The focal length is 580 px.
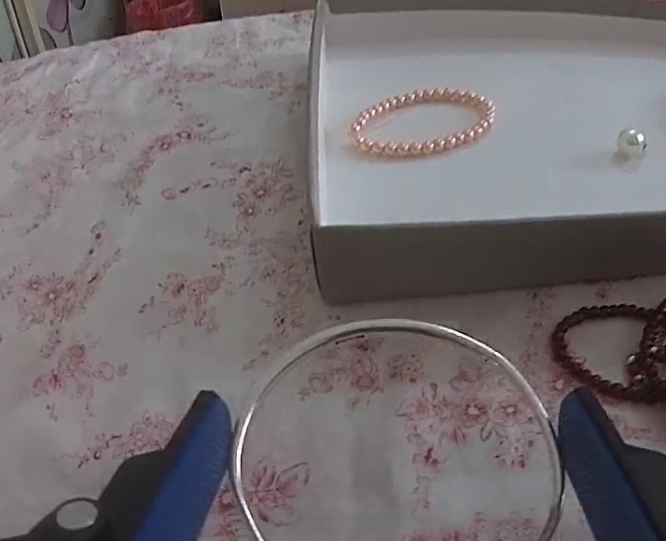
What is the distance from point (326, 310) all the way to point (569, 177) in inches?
4.76

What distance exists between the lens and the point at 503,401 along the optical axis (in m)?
0.163

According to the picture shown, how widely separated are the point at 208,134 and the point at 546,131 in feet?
0.537

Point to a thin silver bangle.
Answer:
(400, 470)

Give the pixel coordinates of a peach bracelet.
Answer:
[423, 123]

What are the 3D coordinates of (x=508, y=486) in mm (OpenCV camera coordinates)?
(47, 60, 144)

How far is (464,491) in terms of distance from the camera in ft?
0.476

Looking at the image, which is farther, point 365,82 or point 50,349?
point 365,82

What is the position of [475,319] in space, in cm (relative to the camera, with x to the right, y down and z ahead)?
(4.7, 1.6, 18.5)

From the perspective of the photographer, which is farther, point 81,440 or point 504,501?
point 81,440

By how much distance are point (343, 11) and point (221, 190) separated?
0.148m

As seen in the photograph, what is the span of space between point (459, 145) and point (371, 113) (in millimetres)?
45

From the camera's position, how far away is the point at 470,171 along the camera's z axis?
0.773 ft

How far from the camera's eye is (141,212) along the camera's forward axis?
9.34 inches

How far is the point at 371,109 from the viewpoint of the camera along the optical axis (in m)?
0.262

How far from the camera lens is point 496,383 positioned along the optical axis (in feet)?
0.548

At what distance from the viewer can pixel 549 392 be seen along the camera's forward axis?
0.163 metres

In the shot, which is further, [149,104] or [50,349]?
[149,104]

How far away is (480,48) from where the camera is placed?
1.017 feet

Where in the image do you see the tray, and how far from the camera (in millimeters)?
(633, 246), 174 millimeters
